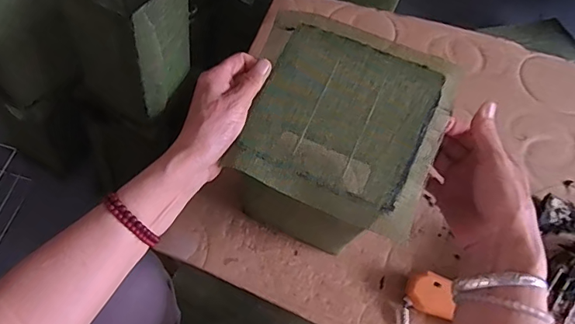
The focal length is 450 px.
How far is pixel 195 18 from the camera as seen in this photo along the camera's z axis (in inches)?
37.23

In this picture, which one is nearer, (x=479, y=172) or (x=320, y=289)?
(x=479, y=172)

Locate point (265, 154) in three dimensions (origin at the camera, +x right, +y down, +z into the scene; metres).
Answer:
(-0.021, -0.007, 0.391)

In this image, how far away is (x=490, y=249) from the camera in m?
0.392

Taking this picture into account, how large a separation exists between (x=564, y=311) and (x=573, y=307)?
11 mm

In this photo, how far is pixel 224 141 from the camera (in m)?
0.384

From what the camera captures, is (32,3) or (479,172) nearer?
(479,172)

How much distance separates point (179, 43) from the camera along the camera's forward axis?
0.709 m

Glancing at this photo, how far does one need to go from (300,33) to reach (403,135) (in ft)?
0.433

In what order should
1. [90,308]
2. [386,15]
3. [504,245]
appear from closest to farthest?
[90,308] < [504,245] < [386,15]

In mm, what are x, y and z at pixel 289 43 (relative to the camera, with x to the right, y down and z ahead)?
(-2, -111, 430)

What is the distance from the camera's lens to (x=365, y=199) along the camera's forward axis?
0.386 metres

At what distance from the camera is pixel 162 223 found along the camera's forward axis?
379 mm

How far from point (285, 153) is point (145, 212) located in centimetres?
12.9

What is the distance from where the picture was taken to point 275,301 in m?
0.575

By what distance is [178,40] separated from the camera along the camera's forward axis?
0.702m

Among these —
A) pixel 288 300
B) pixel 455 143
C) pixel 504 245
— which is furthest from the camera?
pixel 288 300

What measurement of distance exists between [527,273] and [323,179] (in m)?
0.161

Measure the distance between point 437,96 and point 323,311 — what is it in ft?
0.979

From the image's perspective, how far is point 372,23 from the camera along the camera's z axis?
0.835 meters

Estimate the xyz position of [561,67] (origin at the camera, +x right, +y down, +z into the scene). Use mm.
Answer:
(435, -155, 836)

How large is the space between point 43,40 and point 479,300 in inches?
26.79
